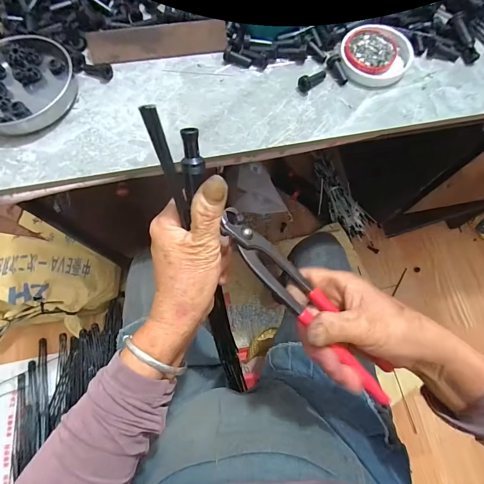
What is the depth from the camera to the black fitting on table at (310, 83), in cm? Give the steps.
Edges: (297, 89), (325, 70)
Real span parallel to the image plane ≈ 4.3 cm
Apparent span = √((325 - 297)² + (89 - 70)²) = 34 px
Focal length ≈ 300 px
Depth = focal length · real span / apparent span = 300 · 4.3 / 34 = 37.9 cm
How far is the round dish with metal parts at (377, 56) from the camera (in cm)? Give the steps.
Edges: (340, 55), (414, 55)
Real span parallel to the image plane ≈ 9.7 cm
Apparent span = 414 - 340 = 74 px
Depth = focal length · real span / apparent span = 300 · 9.7 / 74 = 39.3 cm
